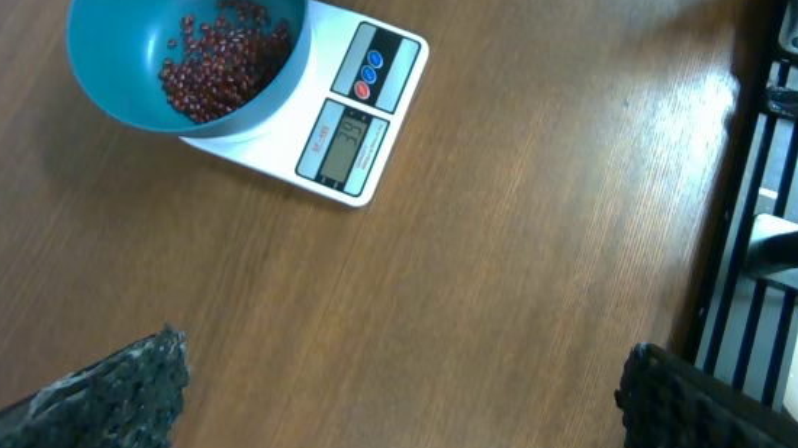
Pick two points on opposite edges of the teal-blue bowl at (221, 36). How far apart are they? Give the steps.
Real span ≈ 16.6 cm
Edge pixels: (67, 36), (309, 36)
Span in pixels = 309 - 67 = 242 px
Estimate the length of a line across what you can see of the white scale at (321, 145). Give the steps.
Real span ≈ 15.2 cm
Edge pixels: (275, 176), (340, 8)
Span in pixels = √((340 - 275)² + (176 - 8)²) = 180 px
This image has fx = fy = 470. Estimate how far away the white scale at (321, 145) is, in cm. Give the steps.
Distance = focal length · real span / span in pixels = 470 · 15.2 / 180 = 39.7 cm
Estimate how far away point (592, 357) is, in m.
0.347
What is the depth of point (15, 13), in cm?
44.8
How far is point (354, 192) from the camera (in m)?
0.369
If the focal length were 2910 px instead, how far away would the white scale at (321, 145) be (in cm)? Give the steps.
Distance = focal length · real span / span in pixels = 2910 · 15.2 / 180 = 245.7 cm
